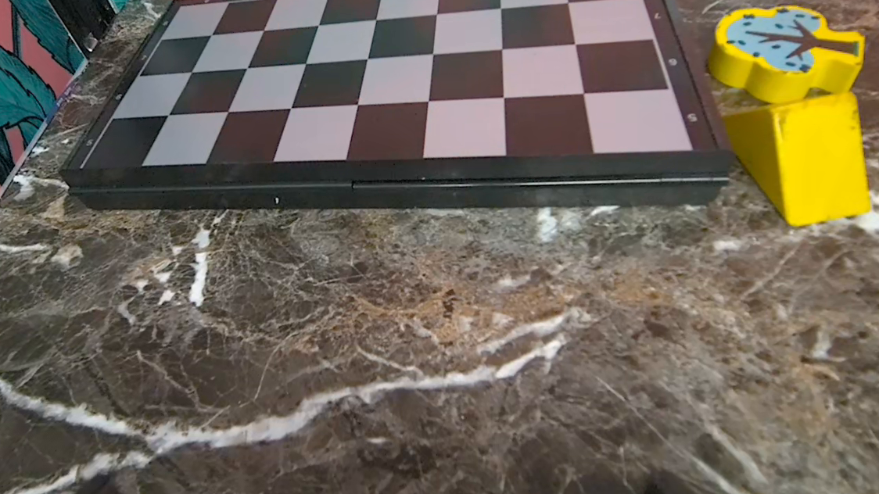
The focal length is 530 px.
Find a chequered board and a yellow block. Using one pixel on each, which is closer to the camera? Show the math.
Chequered board: pixel (512, 62), depth ≈ 23.7 cm
Yellow block: pixel (799, 143), depth ≈ 18.9 cm
Depths: 18.9 < 23.7
Answer: yellow block
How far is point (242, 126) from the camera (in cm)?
24.2
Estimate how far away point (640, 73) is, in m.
0.22
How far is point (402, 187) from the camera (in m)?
0.22
